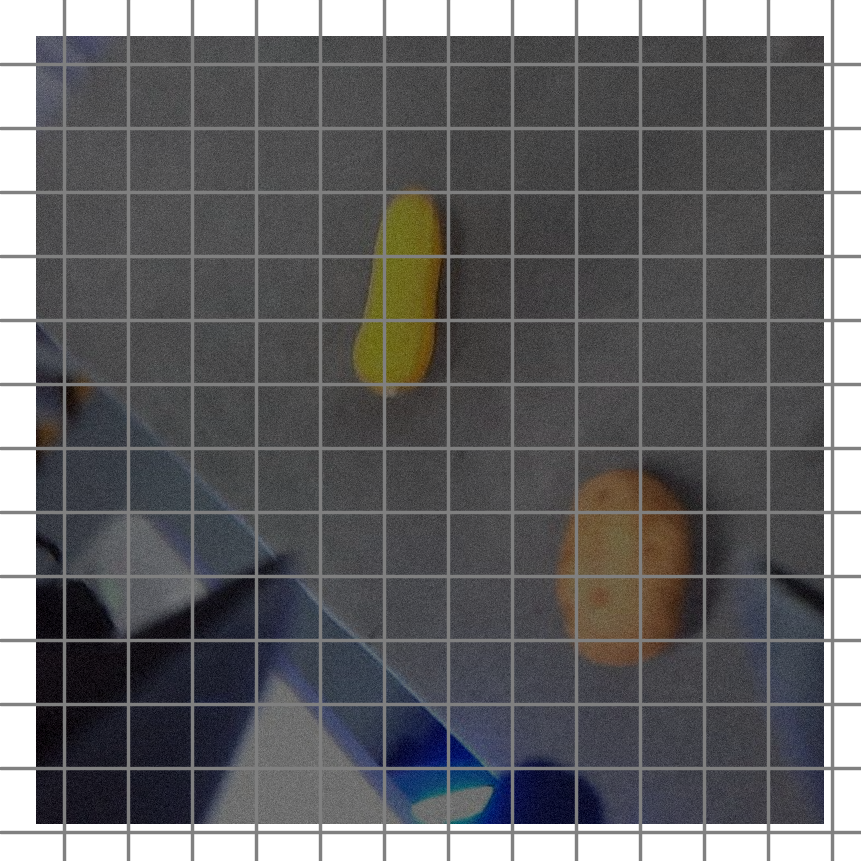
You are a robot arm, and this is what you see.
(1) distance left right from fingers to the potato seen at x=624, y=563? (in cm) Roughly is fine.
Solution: Right: 4 cm
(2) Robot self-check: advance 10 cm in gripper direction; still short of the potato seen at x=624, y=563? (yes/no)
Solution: Yes
